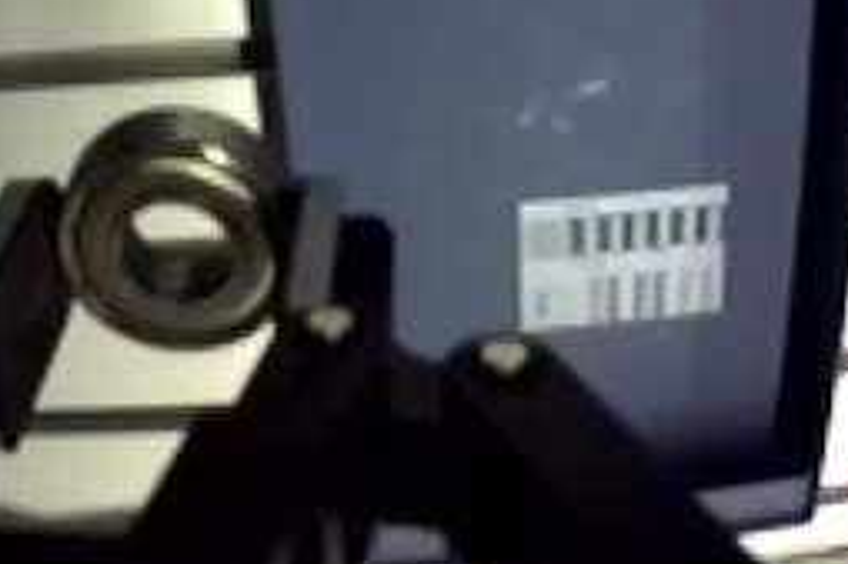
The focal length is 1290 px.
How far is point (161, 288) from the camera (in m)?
0.175
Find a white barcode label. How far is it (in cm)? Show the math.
Pixel: (622, 255)
Edges: (520, 267), (723, 249)
Span in pixels = √((723 − 520)² + (267 − 249)²) = 204 px
True span ≈ 5.0 cm
Depth = focal length × true span / span in pixels = 1290 × 5.0 / 204 = 31.6 cm
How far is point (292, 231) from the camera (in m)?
0.173
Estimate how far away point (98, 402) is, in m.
0.320
